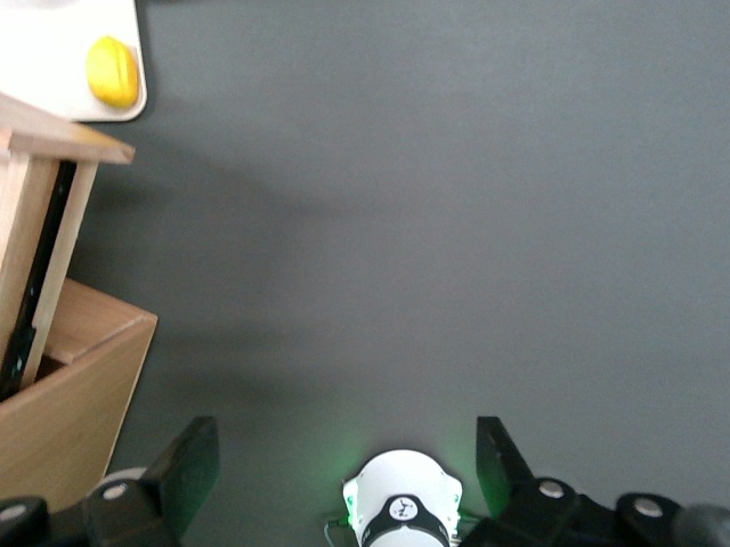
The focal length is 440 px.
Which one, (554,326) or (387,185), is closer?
(387,185)

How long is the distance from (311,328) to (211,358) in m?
0.160

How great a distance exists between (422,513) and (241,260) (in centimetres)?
43.3

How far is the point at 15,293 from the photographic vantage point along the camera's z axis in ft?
1.214

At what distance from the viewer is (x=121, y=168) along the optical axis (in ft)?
1.943

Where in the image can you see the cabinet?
[69,400]

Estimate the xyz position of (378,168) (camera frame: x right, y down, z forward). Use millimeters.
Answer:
(11, -142, 590)

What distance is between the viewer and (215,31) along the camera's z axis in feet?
1.807

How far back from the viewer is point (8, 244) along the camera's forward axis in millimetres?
338

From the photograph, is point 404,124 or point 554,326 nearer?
point 404,124

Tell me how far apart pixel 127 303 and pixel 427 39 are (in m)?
0.550

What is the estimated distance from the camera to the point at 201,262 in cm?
62.2

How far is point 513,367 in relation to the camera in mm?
658

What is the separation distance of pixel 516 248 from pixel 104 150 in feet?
1.646

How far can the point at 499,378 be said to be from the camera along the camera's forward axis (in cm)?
66.2

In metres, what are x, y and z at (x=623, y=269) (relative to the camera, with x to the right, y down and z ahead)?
(0.360, -0.007, 0.620)

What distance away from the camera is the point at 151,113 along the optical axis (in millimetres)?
575

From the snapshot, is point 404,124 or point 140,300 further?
point 140,300
